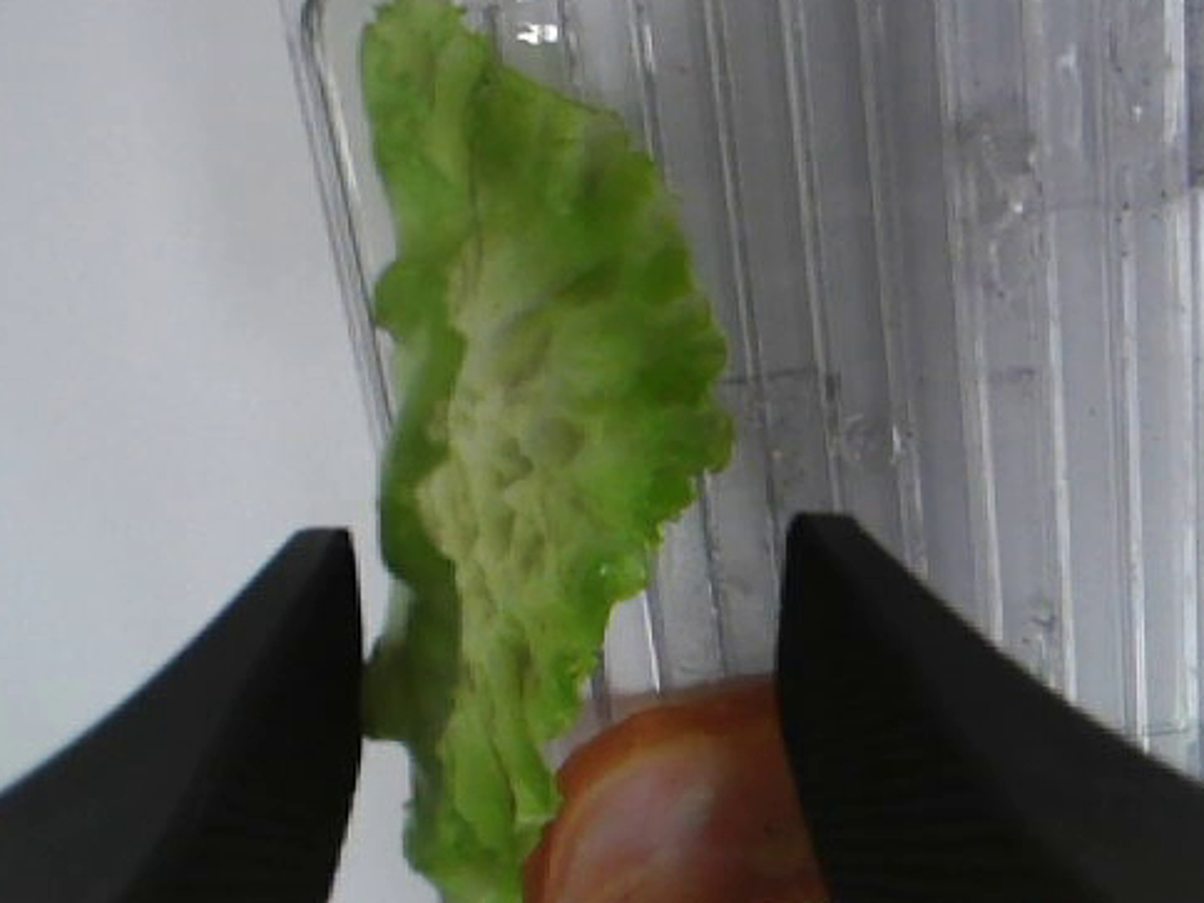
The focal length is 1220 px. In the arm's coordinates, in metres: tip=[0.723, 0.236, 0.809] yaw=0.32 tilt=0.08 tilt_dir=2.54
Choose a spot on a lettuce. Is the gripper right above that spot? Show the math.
Lettuce: at (560, 421)
Spot straight below the gripper: (575, 368)
Gap right in the picture ≈ -0.002 m
Gap up in the picture ≈ -0.008 m
Picture right, in the arm's axes = (cos(yaw), sin(yaw)) = (cos(0.32), sin(0.32)) = (0.949, 0.315)
Picture up, in the arm's axes = (-sin(yaw), cos(yaw)) = (-0.315, 0.949)
Move = gap right · picture right + gap up · picture up = -0.002 · (0.949, 0.315) + (-0.008) · (-0.315, 0.949) = (0.001, -0.008) m
Goal = tip + move = (0.723, 0.236) + (0.001, -0.008) = (0.724, 0.228) m
Length of the move = √(0.001² + (-0.008)²) = 0.008 m
Lined up (within 0.02 m)? 0.008 < 0.02, so yes
